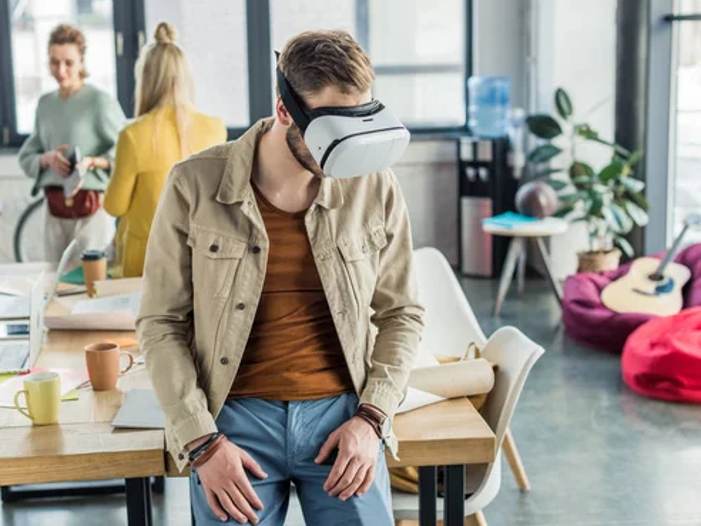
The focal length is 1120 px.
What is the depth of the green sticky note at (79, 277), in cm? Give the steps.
Edges: (59, 277), (112, 277)
Actual span ≈ 16.8 cm
Span in pixels = 112 - 59 = 53 px
Distance from the camera = focal length · actual span / span in pixels = 1120 · 16.8 / 53 = 355.0 cm
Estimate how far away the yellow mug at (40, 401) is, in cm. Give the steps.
Edges: (38, 371), (38, 425)
Actual span ≈ 11.1 cm
Span in pixels = 425 - 371 = 54 px
Distance from the camera = focal length · actual span / span in pixels = 1120 · 11.1 / 54 = 230.2 cm
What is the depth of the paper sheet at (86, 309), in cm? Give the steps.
Edges: (46, 311), (138, 311)
Actual span ≈ 24.9 cm
Span in pixels = 138 - 46 = 92 px
Distance from the camera = focal length · actual span / span in pixels = 1120 · 24.9 / 92 = 303.1 cm
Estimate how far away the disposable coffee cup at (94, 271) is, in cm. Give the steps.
Edges: (88, 250), (94, 295)
Actual span ≈ 13.7 cm
Span in pixels = √((94 - 88)² + (295 - 250)²) = 45 px
Distance from the camera = focal length · actual span / span in pixels = 1120 · 13.7 / 45 = 341.0 cm
